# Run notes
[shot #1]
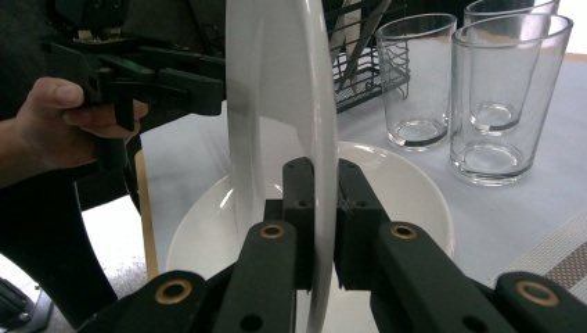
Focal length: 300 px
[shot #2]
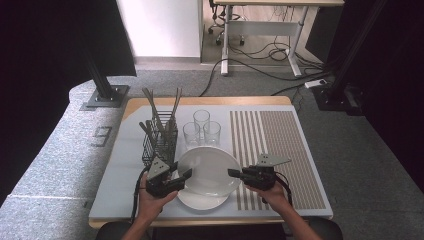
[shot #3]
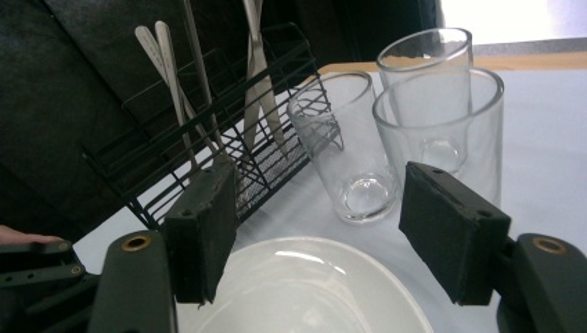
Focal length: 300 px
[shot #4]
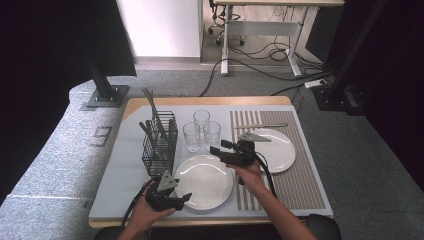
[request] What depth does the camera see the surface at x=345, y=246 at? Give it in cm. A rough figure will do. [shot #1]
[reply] 8
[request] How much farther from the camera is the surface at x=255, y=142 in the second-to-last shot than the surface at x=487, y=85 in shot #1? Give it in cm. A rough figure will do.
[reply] 16
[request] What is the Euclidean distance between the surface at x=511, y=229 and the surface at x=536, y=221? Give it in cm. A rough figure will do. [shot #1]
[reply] 2
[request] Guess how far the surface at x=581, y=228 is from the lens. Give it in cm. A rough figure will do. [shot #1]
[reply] 19
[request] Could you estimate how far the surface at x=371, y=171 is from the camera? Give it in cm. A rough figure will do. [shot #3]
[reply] 22
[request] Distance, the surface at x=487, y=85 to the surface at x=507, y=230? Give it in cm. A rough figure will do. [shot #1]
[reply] 10
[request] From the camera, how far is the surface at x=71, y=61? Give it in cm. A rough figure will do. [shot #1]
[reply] 20
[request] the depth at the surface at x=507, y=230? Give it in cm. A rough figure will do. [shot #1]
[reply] 20
